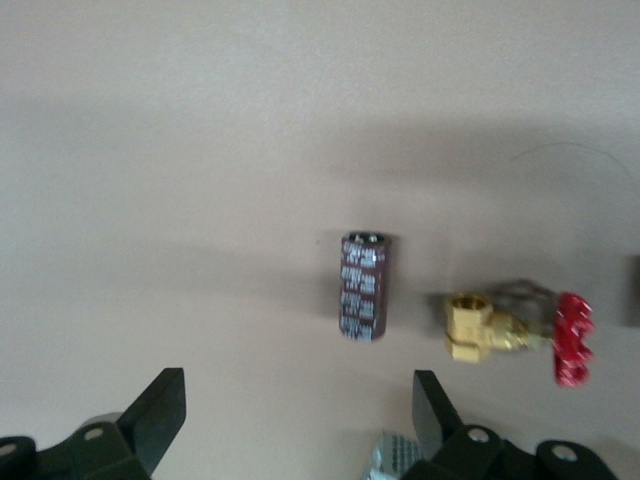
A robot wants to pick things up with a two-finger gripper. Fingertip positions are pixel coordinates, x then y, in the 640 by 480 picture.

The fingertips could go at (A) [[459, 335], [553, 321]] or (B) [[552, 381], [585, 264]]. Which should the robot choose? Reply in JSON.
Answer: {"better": "B", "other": "too_narrow"}

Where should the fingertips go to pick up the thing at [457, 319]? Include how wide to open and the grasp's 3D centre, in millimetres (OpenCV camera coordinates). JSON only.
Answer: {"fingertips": [[499, 366], [511, 287]], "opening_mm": 53, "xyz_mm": [108, 50, 228]}

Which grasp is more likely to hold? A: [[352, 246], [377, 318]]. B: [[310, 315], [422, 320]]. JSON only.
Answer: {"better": "B", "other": "too_narrow"}

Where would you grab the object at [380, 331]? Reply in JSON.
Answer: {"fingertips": [[327, 276], [403, 282]]}

